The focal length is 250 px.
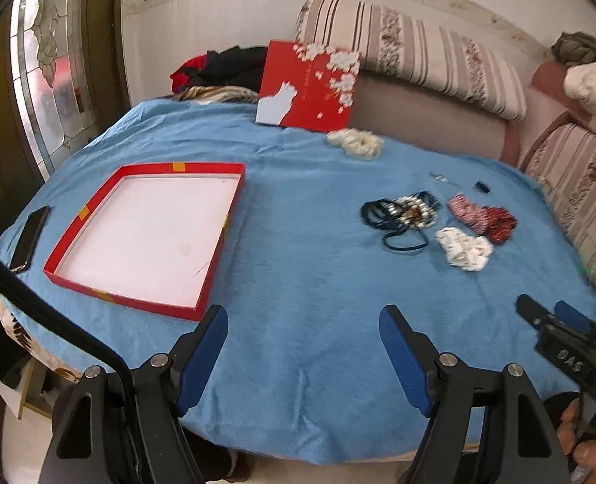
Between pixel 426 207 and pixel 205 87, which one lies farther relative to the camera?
pixel 205 87

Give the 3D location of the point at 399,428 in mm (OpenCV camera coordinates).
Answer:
(96, 179, 177)

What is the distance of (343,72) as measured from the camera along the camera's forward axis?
50.2 centimetres

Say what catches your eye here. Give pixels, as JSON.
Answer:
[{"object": "pale wall", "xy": [207, 29]}, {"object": "leaded-glass window", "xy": [48, 70]}]

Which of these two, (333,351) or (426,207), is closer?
(333,351)

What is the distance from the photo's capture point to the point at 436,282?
0.977 feet

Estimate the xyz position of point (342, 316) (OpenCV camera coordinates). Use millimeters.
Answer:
(47, 79, 256)

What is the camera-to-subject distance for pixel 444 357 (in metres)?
0.070

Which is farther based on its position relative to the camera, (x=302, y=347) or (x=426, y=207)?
(x=426, y=207)

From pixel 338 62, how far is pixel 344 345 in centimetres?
59.6

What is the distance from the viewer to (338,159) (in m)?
0.480

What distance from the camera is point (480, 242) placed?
0.309 meters

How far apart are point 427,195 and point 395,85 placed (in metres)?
0.386

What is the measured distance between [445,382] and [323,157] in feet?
1.547

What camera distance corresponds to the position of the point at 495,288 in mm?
290

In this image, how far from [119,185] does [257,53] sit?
0.652 m

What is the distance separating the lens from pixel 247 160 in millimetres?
448

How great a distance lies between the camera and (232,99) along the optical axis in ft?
2.133
